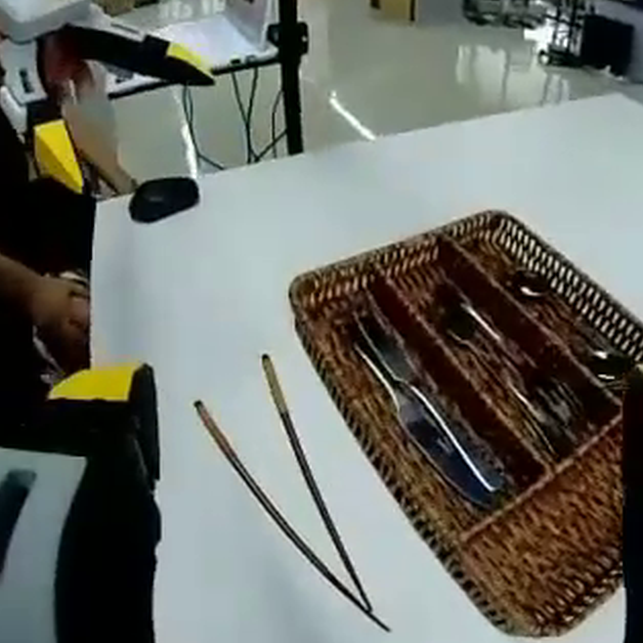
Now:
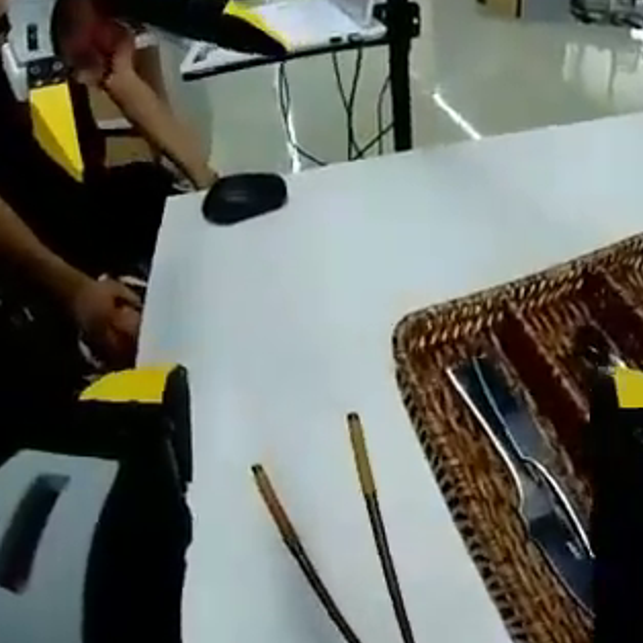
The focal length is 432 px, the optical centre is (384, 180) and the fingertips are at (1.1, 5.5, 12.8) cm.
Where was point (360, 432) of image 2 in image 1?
[272, 368]
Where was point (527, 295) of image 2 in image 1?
[391, 261]
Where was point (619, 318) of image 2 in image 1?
[468, 276]
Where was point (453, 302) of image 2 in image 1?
[332, 265]
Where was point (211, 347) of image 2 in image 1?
[146, 320]
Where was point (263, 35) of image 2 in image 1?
[194, 70]
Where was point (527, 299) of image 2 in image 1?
[392, 264]
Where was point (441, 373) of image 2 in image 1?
[329, 322]
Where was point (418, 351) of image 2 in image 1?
[310, 306]
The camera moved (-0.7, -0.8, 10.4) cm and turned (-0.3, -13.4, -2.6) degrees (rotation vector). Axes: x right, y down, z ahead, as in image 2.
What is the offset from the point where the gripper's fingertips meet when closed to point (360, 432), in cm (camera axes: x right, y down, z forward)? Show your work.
In image 1: (272, 368)
Lens distortion: too large to triangulate
Depth by eye ≈ 25.4 cm
Right of the camera ≈ -1.6 cm
Down from the camera ≈ 16.9 cm
From the fingertips = (right, down, depth) - fingertips = (-1.6, 16.9, 25.4) - (1.1, 5.5, 12.8) = (-2.7, 11.4, 12.6) cm
Is that point where the fingertips would close? no
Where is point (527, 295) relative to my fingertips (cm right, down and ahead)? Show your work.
In image 1: (391, 261)
Lens distortion: too large to triangulate
Depth by eye ≈ 30.6 cm
Right of the camera ≈ 10.8 cm
Down from the camera ≈ 8.7 cm
From the fingertips = (right, down, depth) - fingertips = (10.8, 8.7, 30.6) - (1.1, 5.5, 12.8) = (9.7, 3.2, 17.8) cm
Is that point where the fingertips would close? no
